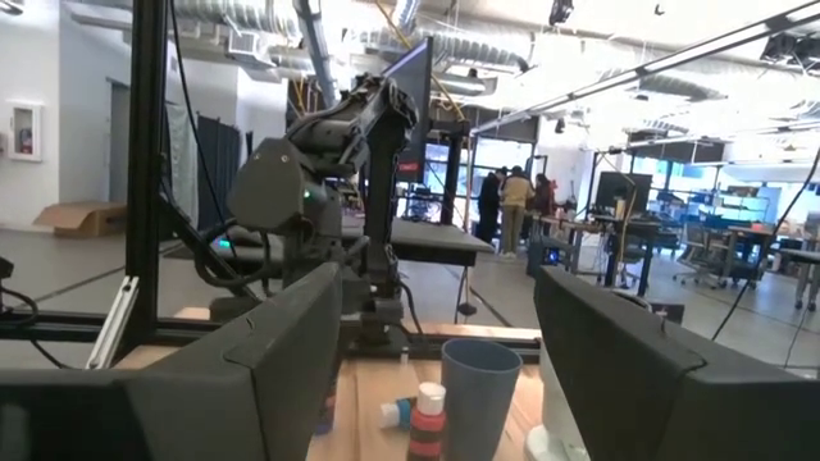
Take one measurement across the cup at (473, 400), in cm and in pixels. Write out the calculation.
Real size ≈ 6.6 cm
Endpoints: (445, 400), (510, 400)
Size in the image = 510 - 445 = 65 px
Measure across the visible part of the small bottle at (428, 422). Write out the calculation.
Real size ≈ 3.1 cm
Endpoints: (412, 420), (444, 424)
Size in the image = √((444 - 412)² + (424 - 420)²) = 32 px
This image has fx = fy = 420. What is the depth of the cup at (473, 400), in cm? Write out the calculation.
Depth = focal length · real size / size in the image = 420 · 6.6 / 65 = 42.6 cm
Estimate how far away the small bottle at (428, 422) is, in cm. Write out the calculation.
Depth = focal length · real size / size in the image = 420 · 3.1 / 32 = 40.7 cm
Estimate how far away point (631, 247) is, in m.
4.33
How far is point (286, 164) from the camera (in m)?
0.34
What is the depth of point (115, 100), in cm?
504.4
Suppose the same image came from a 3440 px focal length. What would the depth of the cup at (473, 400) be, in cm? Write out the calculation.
Depth = focal length · real size / size in the image = 3440 · 6.6 / 65 = 349.3 cm
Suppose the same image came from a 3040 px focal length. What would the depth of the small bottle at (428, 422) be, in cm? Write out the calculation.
Depth = focal length · real size / size in the image = 3040 · 3.1 / 32 = 294.5 cm
